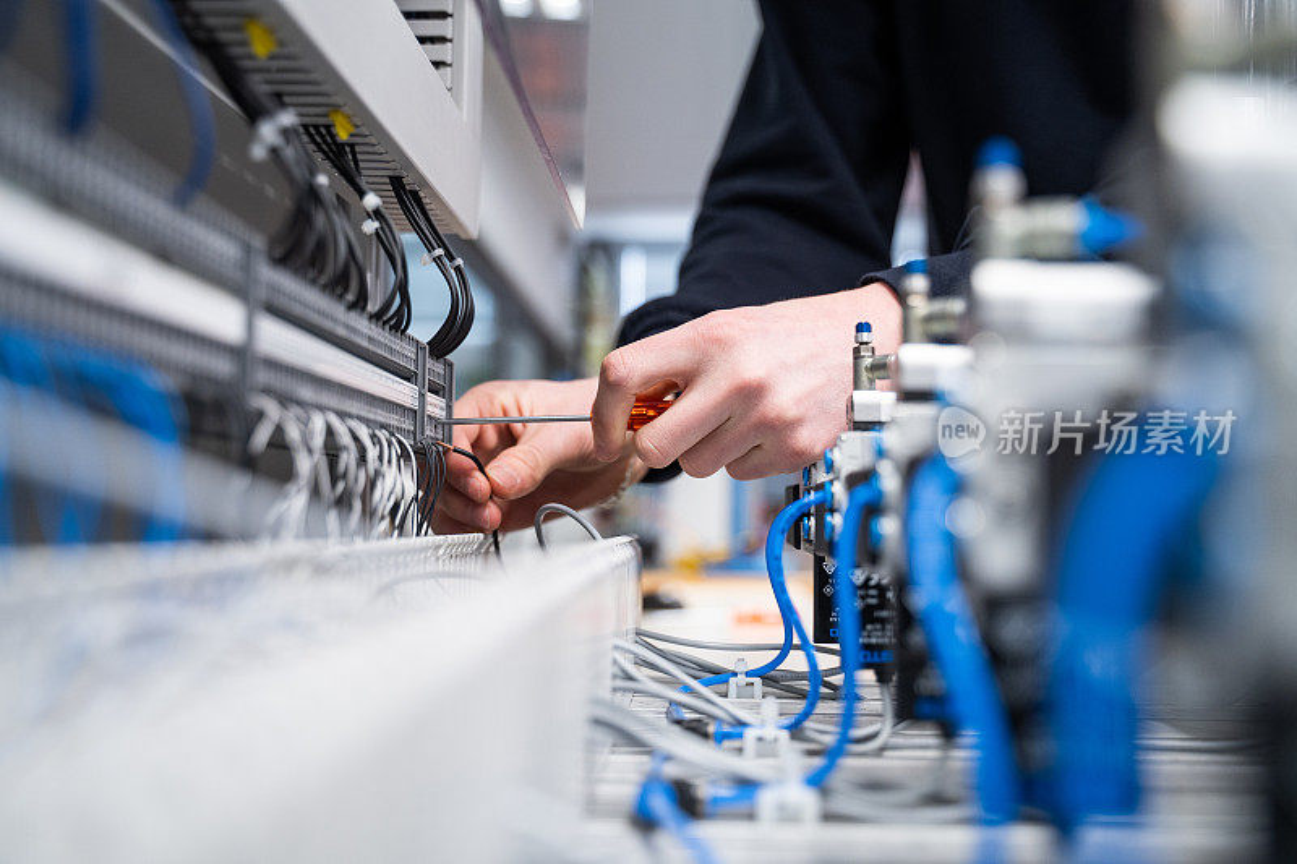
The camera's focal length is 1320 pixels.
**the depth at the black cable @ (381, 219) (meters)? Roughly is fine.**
0.67 m

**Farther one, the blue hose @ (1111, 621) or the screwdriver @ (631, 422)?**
The screwdriver

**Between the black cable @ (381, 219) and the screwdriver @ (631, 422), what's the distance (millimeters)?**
202 mm

